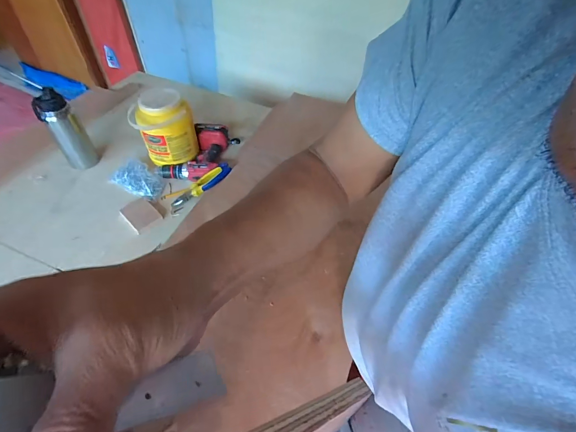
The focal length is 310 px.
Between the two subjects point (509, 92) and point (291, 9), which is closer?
point (509, 92)

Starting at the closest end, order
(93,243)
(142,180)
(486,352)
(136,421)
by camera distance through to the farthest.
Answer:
(136,421) < (486,352) < (93,243) < (142,180)

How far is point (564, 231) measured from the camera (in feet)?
0.53

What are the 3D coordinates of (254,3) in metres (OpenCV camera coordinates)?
(-0.153, -0.962, 1.415)

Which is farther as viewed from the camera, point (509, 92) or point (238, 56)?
point (238, 56)

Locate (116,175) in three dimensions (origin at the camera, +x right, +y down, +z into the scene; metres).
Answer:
(-0.533, -0.125, 0.971)

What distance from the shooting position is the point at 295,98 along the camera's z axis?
1.12 meters

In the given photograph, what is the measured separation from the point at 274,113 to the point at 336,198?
2.731 ft

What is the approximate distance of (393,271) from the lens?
32.9 centimetres

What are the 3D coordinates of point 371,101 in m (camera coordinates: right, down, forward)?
(0.077, -0.106, 0.288)

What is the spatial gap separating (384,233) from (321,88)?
1.52m

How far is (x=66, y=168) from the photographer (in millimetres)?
1003

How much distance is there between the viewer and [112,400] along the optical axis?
0.11 meters

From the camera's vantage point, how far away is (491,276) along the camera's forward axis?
8.24 inches

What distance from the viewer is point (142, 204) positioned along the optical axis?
0.91 m

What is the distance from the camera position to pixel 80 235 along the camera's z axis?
0.86m

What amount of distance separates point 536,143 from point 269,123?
95.1cm

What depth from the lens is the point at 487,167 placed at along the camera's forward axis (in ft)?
0.69

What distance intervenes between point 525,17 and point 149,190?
0.94 meters

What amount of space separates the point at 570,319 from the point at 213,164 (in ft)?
2.98

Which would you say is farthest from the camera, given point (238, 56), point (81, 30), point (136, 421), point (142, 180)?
point (81, 30)

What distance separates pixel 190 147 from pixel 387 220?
32.18 inches

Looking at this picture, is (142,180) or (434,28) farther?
(142,180)
